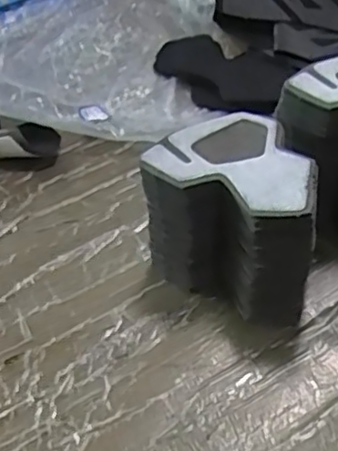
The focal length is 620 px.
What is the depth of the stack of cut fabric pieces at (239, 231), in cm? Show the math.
Endpoints: (244, 112), (246, 321)
Real size ≈ 16.0 cm
Size in pixels = √((246 − 244)² + (321 − 112)²) = 209 px
Distance = focal length × real size / size in pixels = 620 × 16.0 / 209 = 47.5 cm
